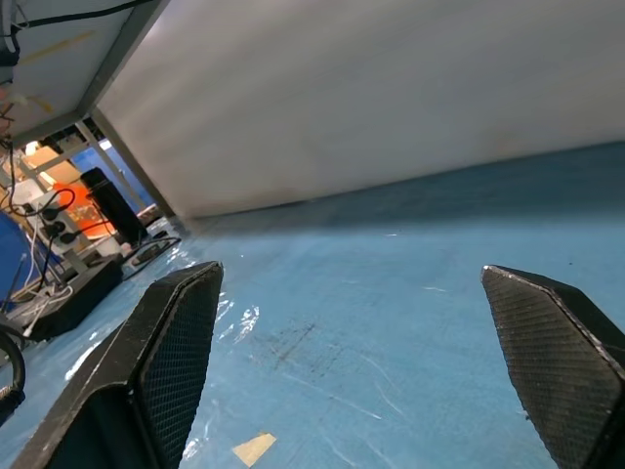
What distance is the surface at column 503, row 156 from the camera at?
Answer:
~476mm
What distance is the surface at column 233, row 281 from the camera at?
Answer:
~546mm
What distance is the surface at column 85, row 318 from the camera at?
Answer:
~741mm
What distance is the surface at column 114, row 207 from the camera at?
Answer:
~1143mm
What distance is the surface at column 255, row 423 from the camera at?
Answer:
~286mm
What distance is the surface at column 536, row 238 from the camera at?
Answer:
~309mm
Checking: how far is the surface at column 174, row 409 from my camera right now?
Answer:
~71mm
